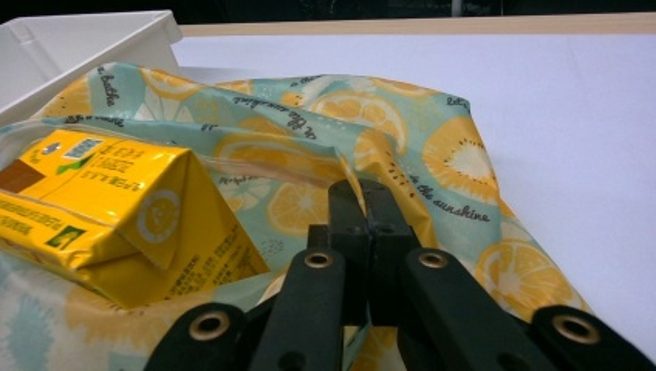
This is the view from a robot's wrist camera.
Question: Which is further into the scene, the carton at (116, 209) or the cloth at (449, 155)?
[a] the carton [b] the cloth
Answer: b

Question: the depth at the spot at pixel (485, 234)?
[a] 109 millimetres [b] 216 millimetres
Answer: a

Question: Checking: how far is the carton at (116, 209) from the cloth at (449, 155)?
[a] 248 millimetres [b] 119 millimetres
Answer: b

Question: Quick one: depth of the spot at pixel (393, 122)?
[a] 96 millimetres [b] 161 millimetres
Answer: b

